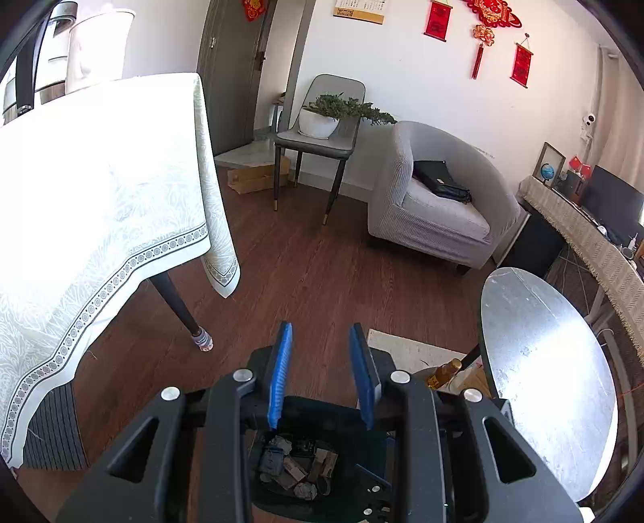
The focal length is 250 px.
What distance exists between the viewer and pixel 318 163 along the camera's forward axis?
1632 mm

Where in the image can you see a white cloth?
(100, 193)

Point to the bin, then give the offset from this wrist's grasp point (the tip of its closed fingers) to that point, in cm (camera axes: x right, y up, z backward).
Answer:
[317, 410], offset (-0.4, -23.1, -27.3)

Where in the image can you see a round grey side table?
[547,378]

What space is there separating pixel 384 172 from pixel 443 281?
0.634 meters

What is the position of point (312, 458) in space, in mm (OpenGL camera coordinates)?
(-20, -494, -495)

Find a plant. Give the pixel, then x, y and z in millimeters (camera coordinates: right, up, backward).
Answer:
[322,133], at (12, 717, -1196)

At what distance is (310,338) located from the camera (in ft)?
2.638

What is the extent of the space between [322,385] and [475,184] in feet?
4.193

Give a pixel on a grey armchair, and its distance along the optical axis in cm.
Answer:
(435,209), 99.8 cm

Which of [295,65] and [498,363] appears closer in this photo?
[498,363]

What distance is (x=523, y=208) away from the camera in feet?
3.950

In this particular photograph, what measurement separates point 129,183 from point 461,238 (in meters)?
1.217

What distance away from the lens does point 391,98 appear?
123.8 centimetres

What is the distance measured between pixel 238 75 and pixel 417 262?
223.8cm

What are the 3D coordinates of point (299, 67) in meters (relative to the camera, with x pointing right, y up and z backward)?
(-0.133, 1.305, -1.229)

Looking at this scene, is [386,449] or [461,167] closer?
[386,449]

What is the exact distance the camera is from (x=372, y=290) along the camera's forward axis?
1040 millimetres

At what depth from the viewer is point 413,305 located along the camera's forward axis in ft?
3.313

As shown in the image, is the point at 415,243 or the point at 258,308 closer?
the point at 258,308

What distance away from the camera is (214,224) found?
0.399 meters

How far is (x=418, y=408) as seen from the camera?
0.197ft
